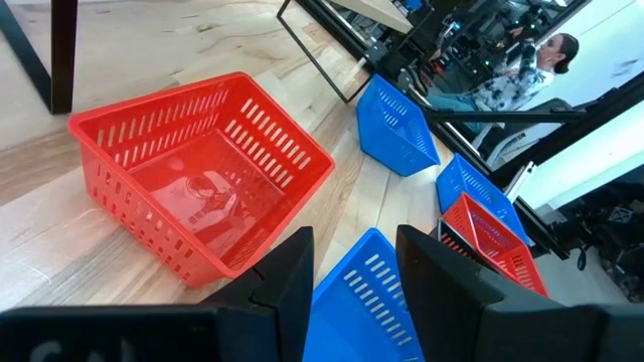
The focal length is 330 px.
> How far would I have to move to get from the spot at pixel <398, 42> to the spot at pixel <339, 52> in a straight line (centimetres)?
12.4 cm
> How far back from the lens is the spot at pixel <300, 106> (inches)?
17.1 in
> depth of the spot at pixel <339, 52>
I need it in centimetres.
67.5 cm
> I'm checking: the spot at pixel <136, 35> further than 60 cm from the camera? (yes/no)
no
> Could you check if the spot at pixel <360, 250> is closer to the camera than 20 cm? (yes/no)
no
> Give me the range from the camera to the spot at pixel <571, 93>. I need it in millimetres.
3367 mm
